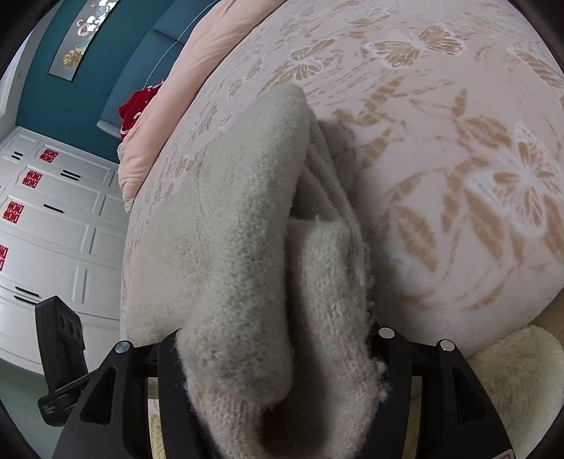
For this image, is the camera closer to the surface at (244, 272) or not, when compared with the surface at (423, 277)?
Yep.

How far back from the lens is the surface at (271, 183)? Answer in a sentence.
The z-distance from the camera to the surface at (271, 183) is 8.4 cm.

Give me the depth of the surface at (312, 298). Answer in a sentence.
The z-distance from the camera to the surface at (312, 298) is 7.1 cm.

Which one is closer up, the surface at (188, 144) or the surface at (130, 145)? Answer in a sentence.
Weighing the surface at (188, 144) against the surface at (130, 145) for camera distance, the nearer is the surface at (188, 144).

depth from camera for the surface at (240, 305)
Answer in a sentence.
The distance from the camera to the surface at (240, 305) is 6.3 cm.

What distance is there between the surface at (188, 144) and the surface at (312, 298)? Answer in a sentence.
The direct distance between the surface at (188, 144) and the surface at (312, 298) works out to 55.6 cm.

Length of the straight line joining the surface at (271, 183) and the surface at (240, 305)? Answer in a sentence.
The surface at (271, 183) and the surface at (240, 305) sit about 4.7 cm from each other.

